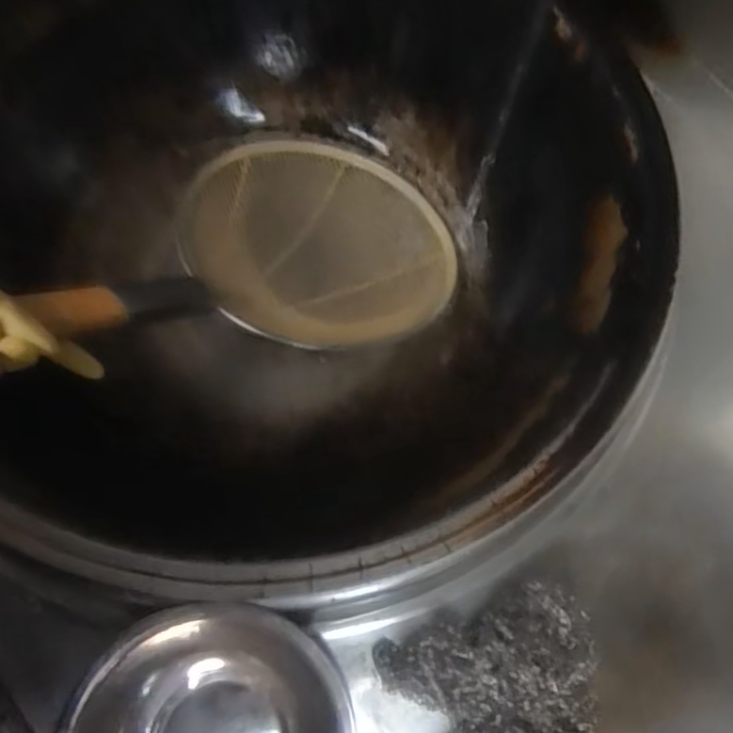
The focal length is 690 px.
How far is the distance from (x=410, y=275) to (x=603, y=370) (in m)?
0.281

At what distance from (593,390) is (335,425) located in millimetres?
279

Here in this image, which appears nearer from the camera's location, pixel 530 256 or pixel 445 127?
pixel 530 256

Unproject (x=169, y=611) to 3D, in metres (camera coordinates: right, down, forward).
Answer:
(-0.135, 0.170, 0.471)

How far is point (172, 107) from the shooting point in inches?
32.95

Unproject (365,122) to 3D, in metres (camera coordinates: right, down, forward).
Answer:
(0.001, -0.289, 0.866)

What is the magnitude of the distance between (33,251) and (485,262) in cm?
48.0

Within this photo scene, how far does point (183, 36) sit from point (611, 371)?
1.941 ft

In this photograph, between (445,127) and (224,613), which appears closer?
(224,613)

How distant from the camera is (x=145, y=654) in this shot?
46.7 centimetres

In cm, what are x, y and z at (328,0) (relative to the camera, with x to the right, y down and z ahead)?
(-3.9, -40.4, 81.7)

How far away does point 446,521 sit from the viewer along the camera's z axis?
0.509 meters

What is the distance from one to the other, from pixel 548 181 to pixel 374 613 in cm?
48.9

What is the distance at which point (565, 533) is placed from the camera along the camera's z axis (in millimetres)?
553

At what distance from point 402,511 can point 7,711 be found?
0.333 metres

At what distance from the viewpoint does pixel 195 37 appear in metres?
0.811

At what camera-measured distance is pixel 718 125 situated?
75.4 cm

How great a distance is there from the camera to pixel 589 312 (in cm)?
64.3

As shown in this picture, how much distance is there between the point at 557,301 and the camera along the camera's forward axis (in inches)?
26.97

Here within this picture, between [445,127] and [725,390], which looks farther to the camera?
[445,127]

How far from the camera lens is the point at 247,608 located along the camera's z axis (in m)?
0.475

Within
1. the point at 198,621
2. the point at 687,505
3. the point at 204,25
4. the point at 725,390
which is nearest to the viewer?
the point at 198,621

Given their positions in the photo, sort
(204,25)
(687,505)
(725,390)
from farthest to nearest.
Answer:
(204,25) > (725,390) > (687,505)
